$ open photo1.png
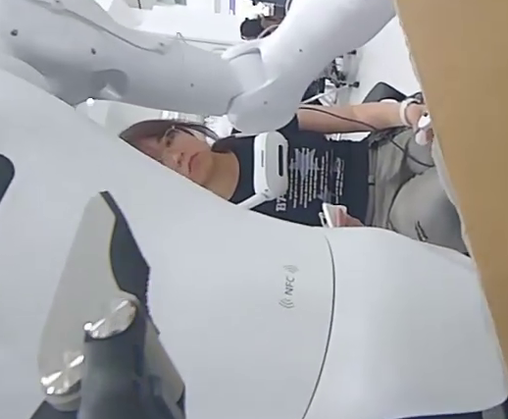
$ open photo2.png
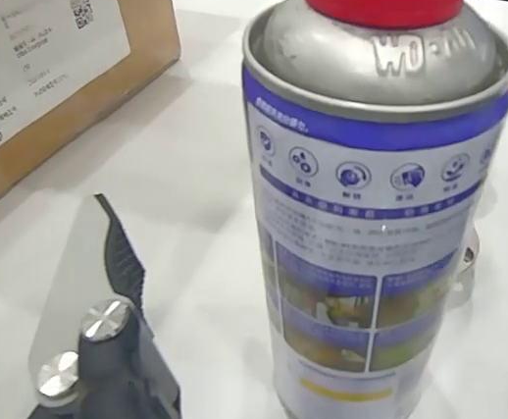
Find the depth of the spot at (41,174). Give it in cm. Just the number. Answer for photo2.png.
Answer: 33.5
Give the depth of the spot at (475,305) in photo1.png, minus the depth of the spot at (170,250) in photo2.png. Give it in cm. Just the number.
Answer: 15.9
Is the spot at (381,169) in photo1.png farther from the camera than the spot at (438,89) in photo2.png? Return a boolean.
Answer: true
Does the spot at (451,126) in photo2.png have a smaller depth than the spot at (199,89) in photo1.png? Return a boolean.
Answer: true
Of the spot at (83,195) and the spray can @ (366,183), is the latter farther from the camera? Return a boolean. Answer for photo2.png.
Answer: false
